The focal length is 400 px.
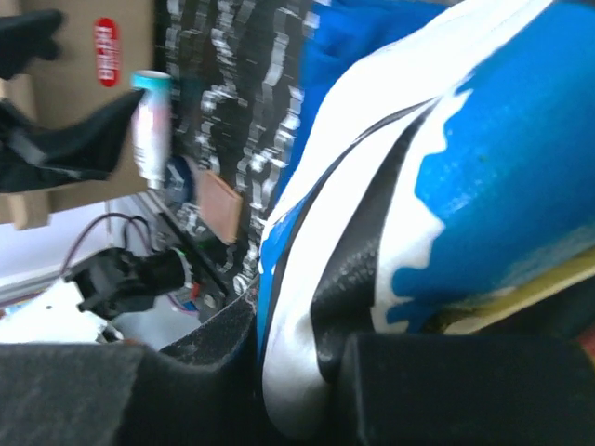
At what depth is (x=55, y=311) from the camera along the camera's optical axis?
1.631ft

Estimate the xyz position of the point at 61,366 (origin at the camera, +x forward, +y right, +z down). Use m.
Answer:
(0.033, -0.019, 0.012)

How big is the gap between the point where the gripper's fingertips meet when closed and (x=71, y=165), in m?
0.236

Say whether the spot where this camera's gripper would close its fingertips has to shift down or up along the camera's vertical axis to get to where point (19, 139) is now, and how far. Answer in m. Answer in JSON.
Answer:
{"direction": "up", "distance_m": 0.073}

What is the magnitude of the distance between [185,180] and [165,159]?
0.056 m

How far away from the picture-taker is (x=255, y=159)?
432 mm

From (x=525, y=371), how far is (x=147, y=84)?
21.15 inches

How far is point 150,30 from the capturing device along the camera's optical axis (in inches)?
19.88

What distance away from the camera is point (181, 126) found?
53.7 cm

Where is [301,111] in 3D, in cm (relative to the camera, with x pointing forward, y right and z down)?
(34.8, 0.4, -9.6)

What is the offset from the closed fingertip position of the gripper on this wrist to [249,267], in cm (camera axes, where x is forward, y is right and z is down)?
(34.3, -5.8, 3.4)

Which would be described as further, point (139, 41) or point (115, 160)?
point (139, 41)

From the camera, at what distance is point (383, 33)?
27.0 cm

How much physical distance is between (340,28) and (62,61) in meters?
0.336

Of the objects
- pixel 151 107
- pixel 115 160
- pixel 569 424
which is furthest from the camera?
pixel 151 107

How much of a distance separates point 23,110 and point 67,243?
482mm

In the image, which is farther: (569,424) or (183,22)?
(183,22)

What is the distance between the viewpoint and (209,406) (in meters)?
0.045

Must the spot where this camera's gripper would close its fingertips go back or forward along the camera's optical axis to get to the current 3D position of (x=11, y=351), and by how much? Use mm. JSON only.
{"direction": "back", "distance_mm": 115}

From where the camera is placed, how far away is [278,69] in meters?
0.374

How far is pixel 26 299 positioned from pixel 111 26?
2.017 ft

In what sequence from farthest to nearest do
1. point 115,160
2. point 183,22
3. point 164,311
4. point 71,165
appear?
point 164,311
point 183,22
point 115,160
point 71,165

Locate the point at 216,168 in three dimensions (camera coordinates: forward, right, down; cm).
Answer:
(49.4, -9.7, -6.5)

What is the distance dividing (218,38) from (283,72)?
110 mm

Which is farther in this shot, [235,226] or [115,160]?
[235,226]

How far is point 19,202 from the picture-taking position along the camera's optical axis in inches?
19.16

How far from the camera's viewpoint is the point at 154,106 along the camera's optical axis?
509mm
